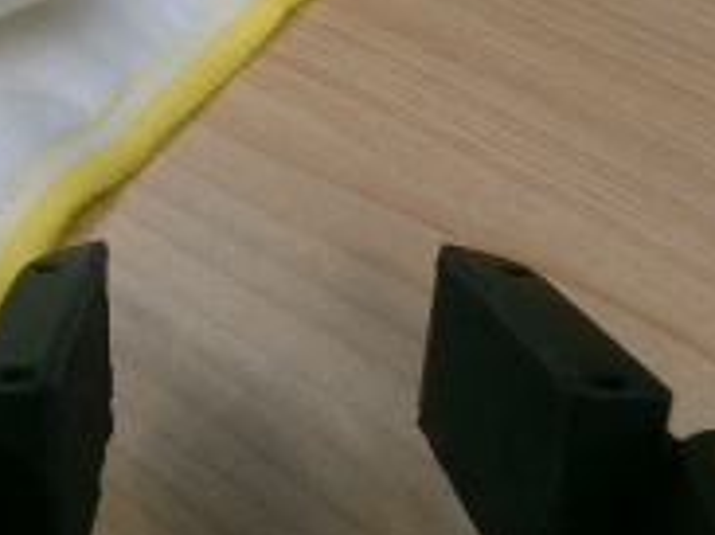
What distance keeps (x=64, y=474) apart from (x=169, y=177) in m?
0.08

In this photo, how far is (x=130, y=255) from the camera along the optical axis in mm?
132

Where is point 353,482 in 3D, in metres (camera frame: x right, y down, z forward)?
(-0.001, 0.030, 0.121)

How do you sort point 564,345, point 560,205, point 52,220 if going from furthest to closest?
point 560,205 → point 52,220 → point 564,345

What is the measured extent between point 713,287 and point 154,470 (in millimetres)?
92

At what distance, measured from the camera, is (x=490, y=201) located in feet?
0.49

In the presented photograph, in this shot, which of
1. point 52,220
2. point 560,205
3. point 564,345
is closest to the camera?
point 564,345

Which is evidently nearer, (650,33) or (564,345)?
(564,345)

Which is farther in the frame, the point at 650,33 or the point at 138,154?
the point at 650,33

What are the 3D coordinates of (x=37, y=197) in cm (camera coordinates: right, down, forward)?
(-5.1, -1.1, 13.0)

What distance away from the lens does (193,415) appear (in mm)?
121

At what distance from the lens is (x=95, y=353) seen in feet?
0.29

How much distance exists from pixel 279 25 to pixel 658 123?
69 mm

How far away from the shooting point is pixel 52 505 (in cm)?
6.8

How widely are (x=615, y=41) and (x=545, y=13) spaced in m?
0.01

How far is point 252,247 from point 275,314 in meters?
0.01

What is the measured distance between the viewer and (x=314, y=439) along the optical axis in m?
0.12

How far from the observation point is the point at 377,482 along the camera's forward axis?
12.2 centimetres

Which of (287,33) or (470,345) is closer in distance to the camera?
(470,345)

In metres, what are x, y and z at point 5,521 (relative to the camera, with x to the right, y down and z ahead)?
(-0.030, 0.022, 0.068)

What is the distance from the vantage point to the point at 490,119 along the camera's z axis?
6.18 inches

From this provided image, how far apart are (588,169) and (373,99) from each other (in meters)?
0.04

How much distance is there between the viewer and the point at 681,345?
0.462ft
